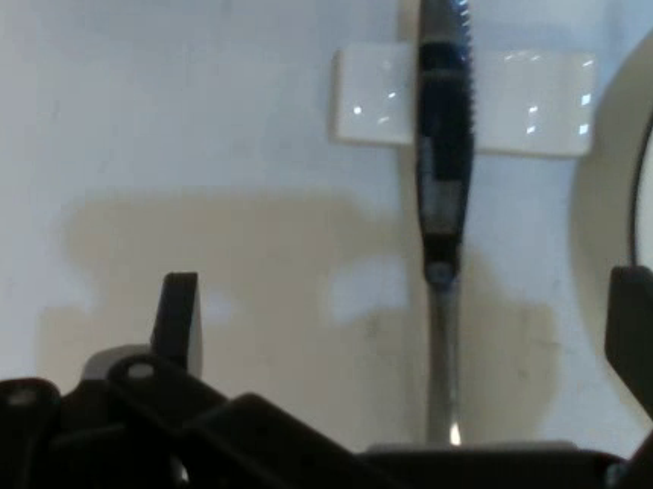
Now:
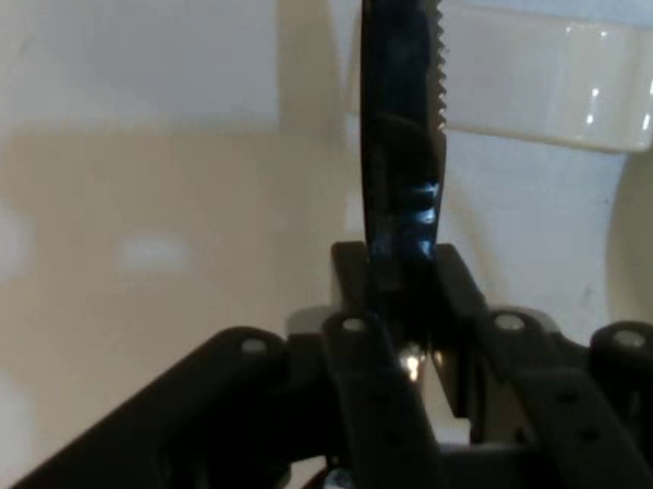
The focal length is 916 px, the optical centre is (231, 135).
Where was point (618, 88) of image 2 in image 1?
[554, 103]
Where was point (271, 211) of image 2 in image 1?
[276, 233]
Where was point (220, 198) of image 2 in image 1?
[232, 225]
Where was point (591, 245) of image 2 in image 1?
[553, 241]
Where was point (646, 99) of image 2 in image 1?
[579, 110]
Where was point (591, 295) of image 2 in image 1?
[559, 285]
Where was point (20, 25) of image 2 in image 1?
[55, 93]
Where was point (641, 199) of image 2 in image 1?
[592, 197]
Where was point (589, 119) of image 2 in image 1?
[530, 130]
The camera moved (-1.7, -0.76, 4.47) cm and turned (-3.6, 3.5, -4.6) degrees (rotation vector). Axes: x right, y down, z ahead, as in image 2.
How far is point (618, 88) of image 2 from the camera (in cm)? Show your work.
Same point in image 1: (554, 103)
Lens distortion: small
Corrected for the turn = (554, 103) rotated by (3.6, -3.5, 4.6) degrees = (497, 70)
Shift in x = 497 − 618 = -121 px
Pixels from centre = 497 − 231 = 266 px
Depth = (focal length × move right − pixels from centre × move ahead) / shift = (916 × (-1.7) − 266 × 4.47) / (-121) = (-1557.2 − 1189.02) / (-121) = -2746.22 / (-121) = 22.7 cm
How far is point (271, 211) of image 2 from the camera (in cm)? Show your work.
Same point in image 1: (276, 233)
Lens distortion: small
Corrected for the turn = (276, 233) rotated by (3.6, -3.5, 4.6) degrees = (214, 176)
Shift in x = 214 − 271 = -57 px
Pixels from centre = 214 − 231 = -17 px
Depth = (focal length × move right − pixels from centre × move ahead) / shift = (916 × (-1.7) − (-17) × 4.47) / (-57) = (-1557.2 − (-75.99)) / (-57) = -1481.21 / (-57) = 26.0 cm
